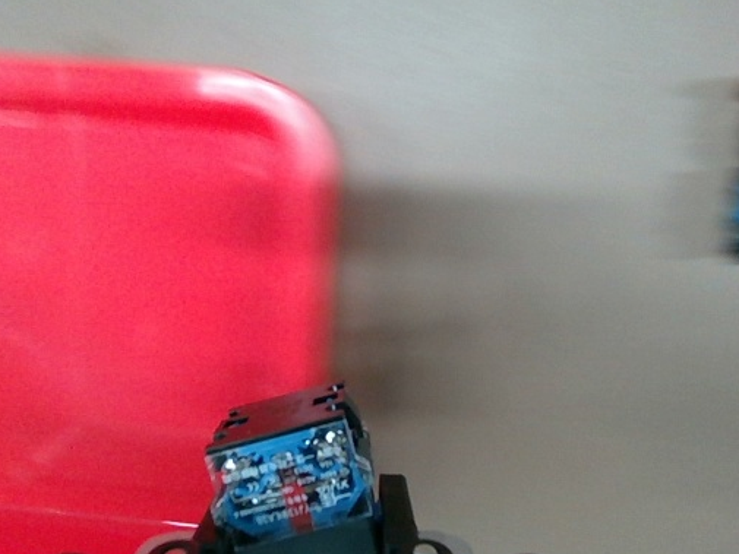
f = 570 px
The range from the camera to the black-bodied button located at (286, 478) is 12.5 cm.
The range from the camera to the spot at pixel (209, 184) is 26.2 cm.
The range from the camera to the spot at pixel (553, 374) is 28.4 cm.
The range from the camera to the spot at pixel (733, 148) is 25.4 cm.
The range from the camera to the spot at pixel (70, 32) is 24.9 cm.
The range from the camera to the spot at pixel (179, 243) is 27.0 cm.
